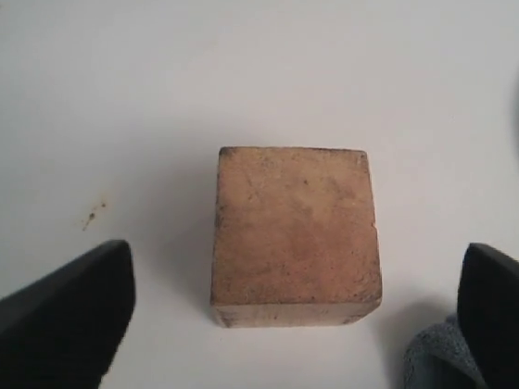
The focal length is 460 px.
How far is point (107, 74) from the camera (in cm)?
33.7
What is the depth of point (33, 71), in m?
0.332
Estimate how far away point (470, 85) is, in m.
0.363
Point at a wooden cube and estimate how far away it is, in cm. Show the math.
Location: (294, 231)
Edges: (214, 237), (378, 237)
Span in the image = 378 − 214 = 164 px
Physical span ≈ 7.9 cm
Distance from the camera = focal length × physical span ÷ span in the image = 460 × 7.9 ÷ 164 = 22.2 cm
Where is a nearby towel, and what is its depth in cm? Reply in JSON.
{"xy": [426, 370], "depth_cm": 25.1}
